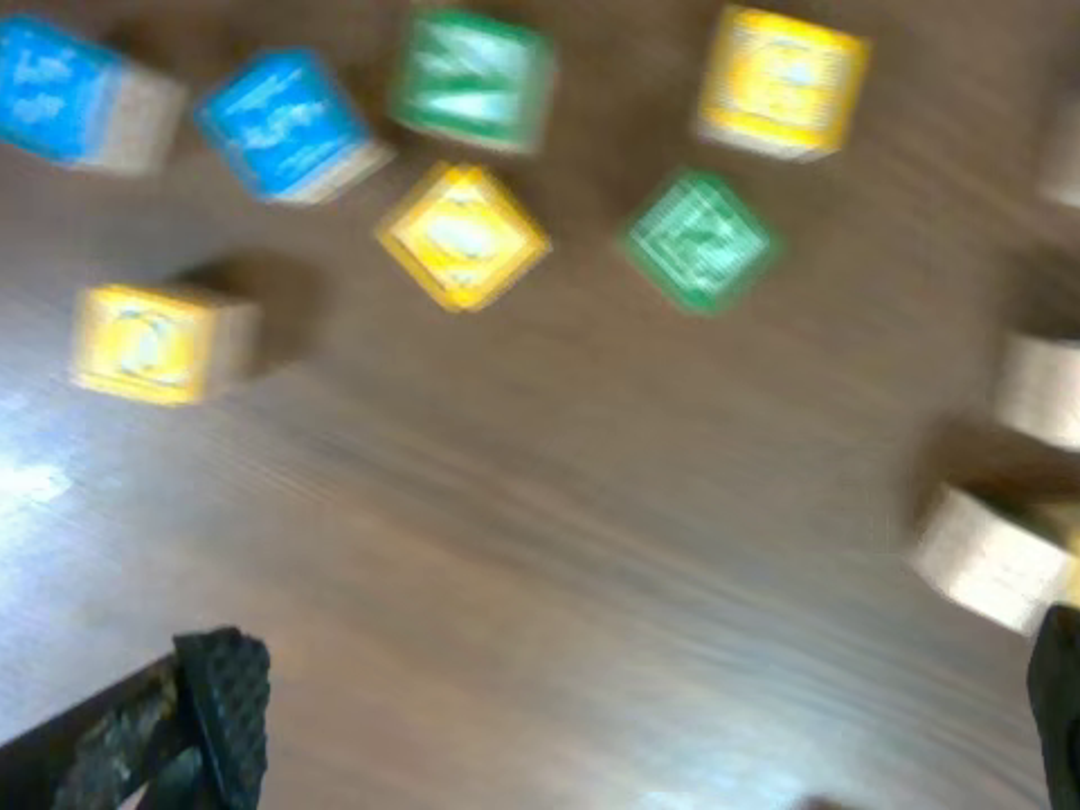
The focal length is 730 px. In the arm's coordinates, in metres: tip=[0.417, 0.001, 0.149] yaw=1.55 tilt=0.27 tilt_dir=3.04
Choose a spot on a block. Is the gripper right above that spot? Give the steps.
Block: at (68, 100)
Where the gripper would land: (613, 418)
Gap right in the picture ≈ -0.148 m
Gap up in the picture ≈ 0.095 m
Picture right, in the arm's axes = (cos(yaw), sin(yaw)) = (cos(1.55), sin(1.55)) = (0.021, 1.000)
Picture up, in the arm's axes = (-sin(yaw), cos(yaw)) = (-1.000, 0.021)
Move = gap right · picture right + gap up · picture up = -0.148 · (0.021, 1.000) + 0.095 · (-1.000, 0.021) = (-0.098, -0.146) m
New position = tip + move = (0.417, 0.001) + (-0.098, -0.146) = (0.319, -0.145) m
Distance to move = √((-0.098)² + (-0.146)²) = 0.176 m
Lined up (within 0.02 m)? 0.176 ≥ 0.02, so no
